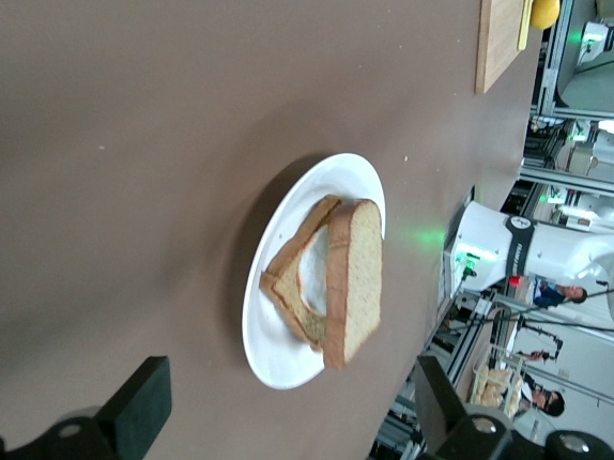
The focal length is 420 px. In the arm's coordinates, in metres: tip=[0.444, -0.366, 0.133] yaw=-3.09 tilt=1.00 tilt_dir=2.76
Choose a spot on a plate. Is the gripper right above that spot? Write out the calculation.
Plate: pixel (285, 363)
Where the gripper would land: (105, 259)
Offset right in the image ≈ 0.117 m
Offset up in the image ≈ -0.167 m
Image right, in the arm's axes = (cos(yaw), sin(yaw)) = (cos(-3.09), sin(-3.09)) = (-0.999, -0.052)
Image up, in the arm's axes = (-sin(yaw), cos(yaw)) = (0.052, -0.999)
Move = offset right × image right + offset up × image up = 0.117 × (-0.999, -0.052) + (-0.167) × (0.052, -0.999) = (-0.126, 0.161) m
Goal = tip + move = (0.444, -0.366) + (-0.126, 0.161) = (0.318, -0.205) m
Distance to move = √((-0.126)² + 0.161²) = 0.204 m
Lined up (within 0.02 m)? 0.204 ≥ 0.02, so no
